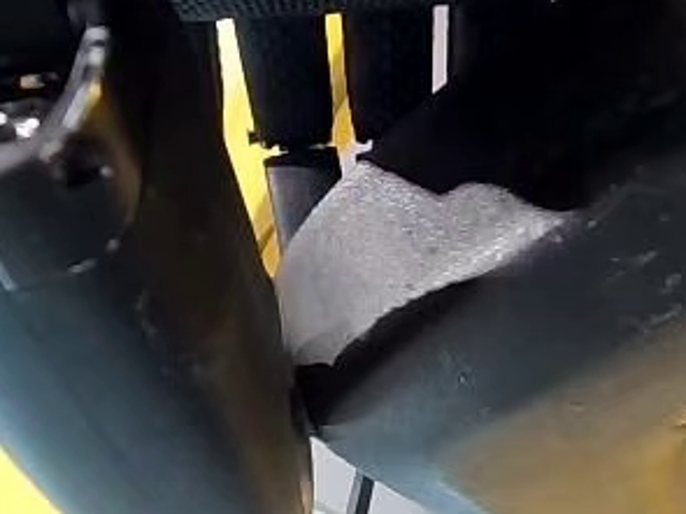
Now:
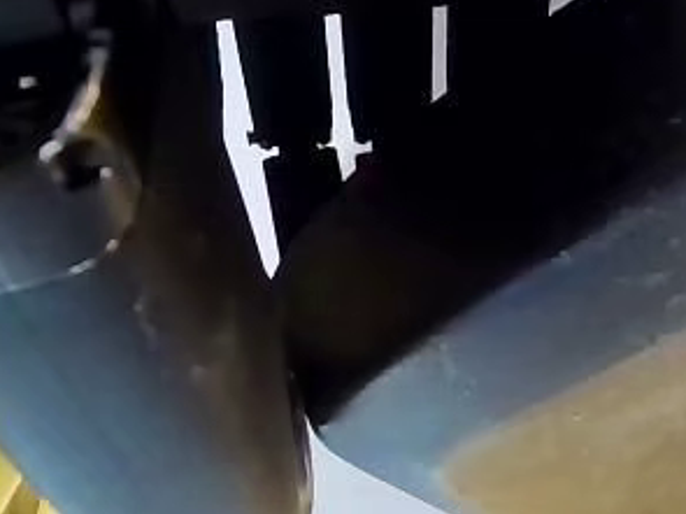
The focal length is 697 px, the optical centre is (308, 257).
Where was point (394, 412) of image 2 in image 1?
moved
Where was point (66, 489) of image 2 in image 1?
on the gripper
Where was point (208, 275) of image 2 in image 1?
on the gripper
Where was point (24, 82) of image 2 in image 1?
on the gripper
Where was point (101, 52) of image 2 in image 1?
on the gripper
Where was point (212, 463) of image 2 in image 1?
on the gripper
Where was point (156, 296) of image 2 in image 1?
on the gripper
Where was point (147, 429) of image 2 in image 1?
on the gripper
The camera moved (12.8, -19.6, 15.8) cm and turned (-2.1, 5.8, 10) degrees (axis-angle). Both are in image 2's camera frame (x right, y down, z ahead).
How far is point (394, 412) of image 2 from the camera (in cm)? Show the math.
In image 1: it moved, so can't triangulate
Depth by eye ≈ 8.8 cm
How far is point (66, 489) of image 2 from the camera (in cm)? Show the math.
In image 1: it moves with the camera, so can't triangulate
Depth by eye ≈ 8.4 cm
